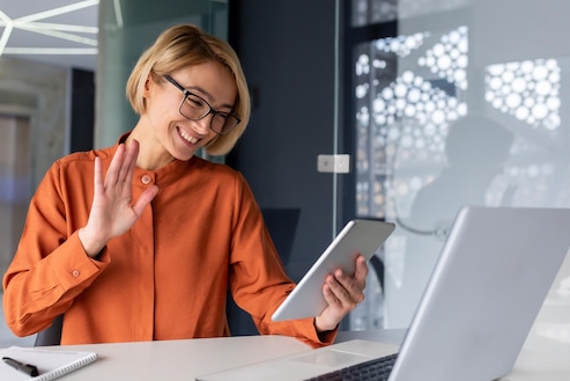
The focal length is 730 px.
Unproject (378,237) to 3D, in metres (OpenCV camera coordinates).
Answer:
(0.17, 0.09, 1.34)

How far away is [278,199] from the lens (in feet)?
13.4

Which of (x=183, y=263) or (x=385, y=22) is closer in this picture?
(x=183, y=263)

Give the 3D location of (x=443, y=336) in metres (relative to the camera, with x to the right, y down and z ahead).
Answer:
(0.18, 0.16, 0.83)

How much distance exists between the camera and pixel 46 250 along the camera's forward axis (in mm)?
1579

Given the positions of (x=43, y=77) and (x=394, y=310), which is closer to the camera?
(x=394, y=310)

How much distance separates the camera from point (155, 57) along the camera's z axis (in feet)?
5.65

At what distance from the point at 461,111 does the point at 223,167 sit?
1.70 metres

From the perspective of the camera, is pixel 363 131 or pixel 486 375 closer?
pixel 486 375

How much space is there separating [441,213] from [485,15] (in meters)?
0.88

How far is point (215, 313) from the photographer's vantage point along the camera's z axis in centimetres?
174

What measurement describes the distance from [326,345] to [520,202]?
1905mm

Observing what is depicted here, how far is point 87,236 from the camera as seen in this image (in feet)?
4.51

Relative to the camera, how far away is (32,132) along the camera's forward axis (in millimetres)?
9394

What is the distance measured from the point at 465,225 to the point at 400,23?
287 cm

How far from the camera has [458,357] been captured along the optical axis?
92cm

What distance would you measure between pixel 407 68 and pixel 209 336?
2.08m

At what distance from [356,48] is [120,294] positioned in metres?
2.30

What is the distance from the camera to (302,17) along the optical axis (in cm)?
402

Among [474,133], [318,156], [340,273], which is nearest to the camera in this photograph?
[340,273]

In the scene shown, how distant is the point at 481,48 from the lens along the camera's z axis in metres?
3.23

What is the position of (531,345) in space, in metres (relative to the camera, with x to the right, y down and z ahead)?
(0.48, 0.30, 1.46)

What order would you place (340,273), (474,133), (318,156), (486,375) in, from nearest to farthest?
(486,375), (340,273), (474,133), (318,156)
